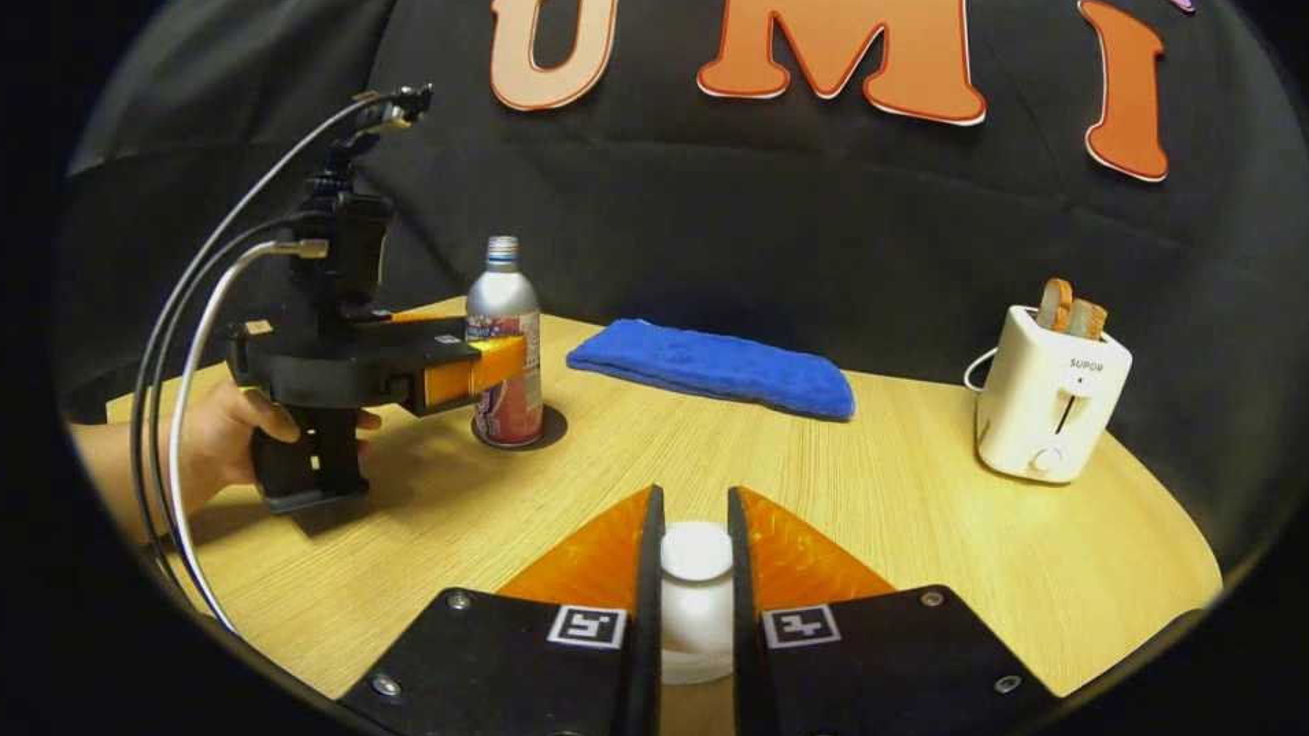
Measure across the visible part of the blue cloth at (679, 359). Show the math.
True size ~ 34.5 cm
Opposite edges: (584, 342), (850, 390)
Size in pixels = sqrt((850 - 584)**2 + (390 - 342)**2) = 270 px
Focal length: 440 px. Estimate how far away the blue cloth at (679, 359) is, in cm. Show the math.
Distance = focal length * true size / size in pixels = 440 * 34.5 / 270 = 56.2 cm
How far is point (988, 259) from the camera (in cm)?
45.3
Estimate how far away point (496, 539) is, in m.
0.239
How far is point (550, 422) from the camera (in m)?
0.405
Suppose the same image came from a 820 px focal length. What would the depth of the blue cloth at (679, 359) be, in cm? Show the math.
Distance = focal length * true size / size in pixels = 820 * 34.5 / 270 = 104.8 cm
